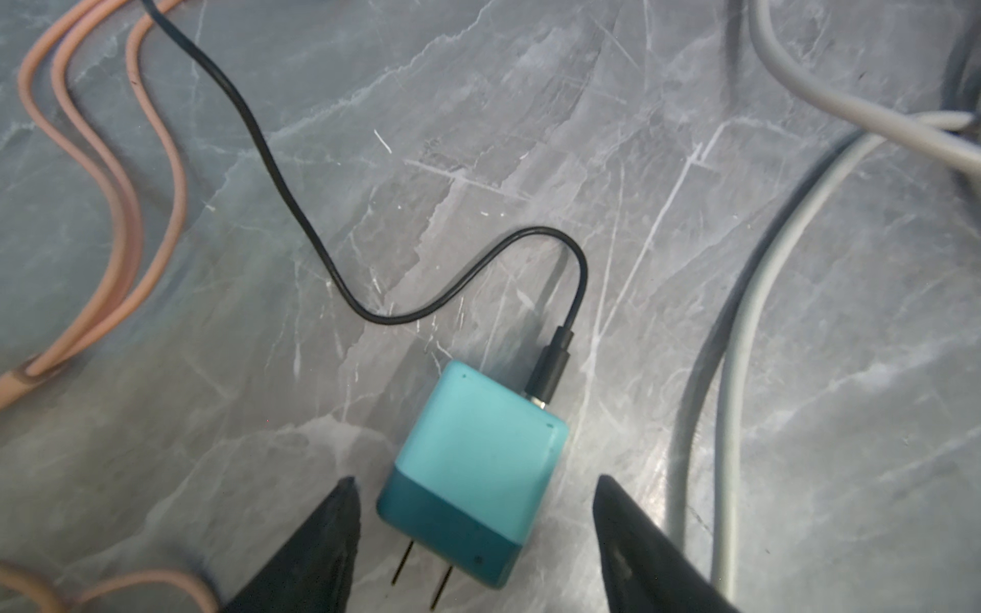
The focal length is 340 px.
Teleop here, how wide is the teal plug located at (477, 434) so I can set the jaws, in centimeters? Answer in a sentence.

A grasp on the teal plug located at (477, 434) requires a jaw opening of about 4.0 cm.

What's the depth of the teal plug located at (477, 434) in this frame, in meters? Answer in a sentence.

The teal plug located at (477, 434) has a depth from the camera of 0.095 m.

